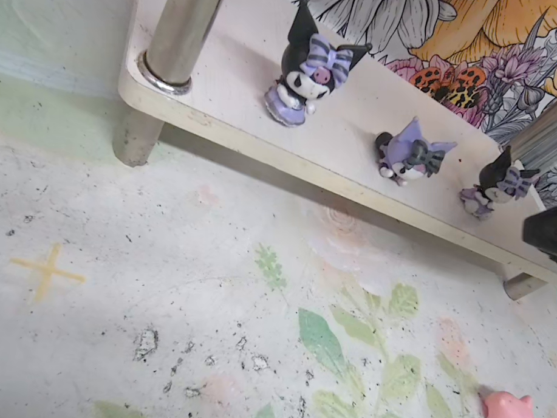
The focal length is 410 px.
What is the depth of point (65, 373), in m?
0.189
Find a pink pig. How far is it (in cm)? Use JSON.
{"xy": [509, 411], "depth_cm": 34.2}
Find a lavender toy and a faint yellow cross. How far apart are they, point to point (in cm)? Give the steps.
Lavender toy: at (314, 64), depth ≈ 23.2 cm
Faint yellow cross: at (47, 269), depth ≈ 20.7 cm
Offset in the image plane ≈ 17.4 cm
Depth offset = 23.2 − 20.7 = 2.5 cm
Distance = √(offset in the image plane² + depth offset²) = √(17.4² + 2.5²) = 17.6 cm
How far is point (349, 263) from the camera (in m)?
0.350
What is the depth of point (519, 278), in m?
0.491
